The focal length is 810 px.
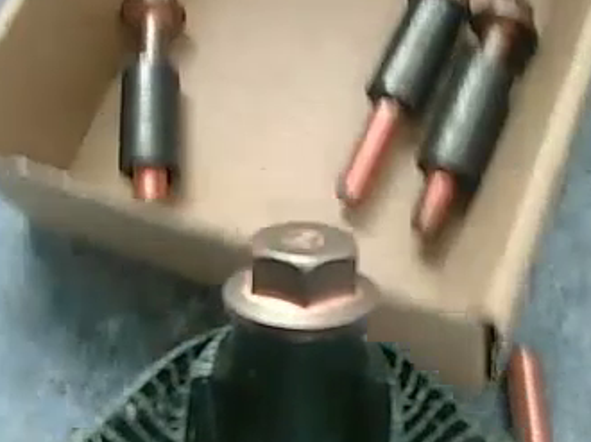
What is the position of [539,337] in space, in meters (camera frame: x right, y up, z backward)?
(0.064, -0.031, -0.210)

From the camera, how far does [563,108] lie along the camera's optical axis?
17.5cm

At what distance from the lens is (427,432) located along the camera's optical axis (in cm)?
9.8

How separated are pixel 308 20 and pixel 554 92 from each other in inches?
4.15

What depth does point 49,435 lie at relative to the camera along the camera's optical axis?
0.229m

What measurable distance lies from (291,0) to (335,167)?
0.066 metres

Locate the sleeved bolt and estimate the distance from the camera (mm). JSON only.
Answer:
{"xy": [298, 441], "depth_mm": 109}

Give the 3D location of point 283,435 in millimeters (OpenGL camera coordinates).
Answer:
(-1, -29, -108)

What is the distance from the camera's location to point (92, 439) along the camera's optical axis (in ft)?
0.316

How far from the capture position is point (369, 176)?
22.8 centimetres

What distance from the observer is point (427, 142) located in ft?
0.730

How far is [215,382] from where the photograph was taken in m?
0.111

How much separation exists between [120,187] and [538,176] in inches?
5.32

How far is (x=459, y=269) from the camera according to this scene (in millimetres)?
202

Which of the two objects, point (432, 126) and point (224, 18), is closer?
point (432, 126)

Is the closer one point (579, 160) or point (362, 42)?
point (579, 160)

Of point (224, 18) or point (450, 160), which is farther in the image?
point (224, 18)

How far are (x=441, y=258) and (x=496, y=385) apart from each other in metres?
0.037
